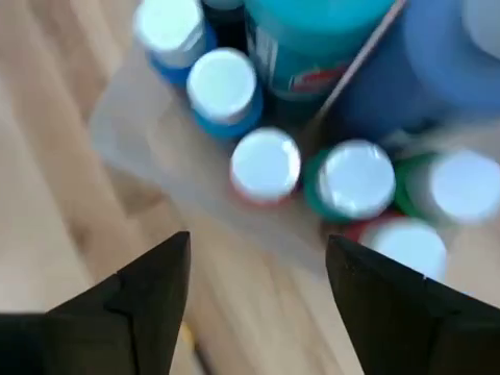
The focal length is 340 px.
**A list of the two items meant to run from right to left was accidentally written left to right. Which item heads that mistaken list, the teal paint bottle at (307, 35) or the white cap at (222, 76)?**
the white cap

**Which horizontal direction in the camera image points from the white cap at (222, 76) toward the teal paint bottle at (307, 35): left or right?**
right

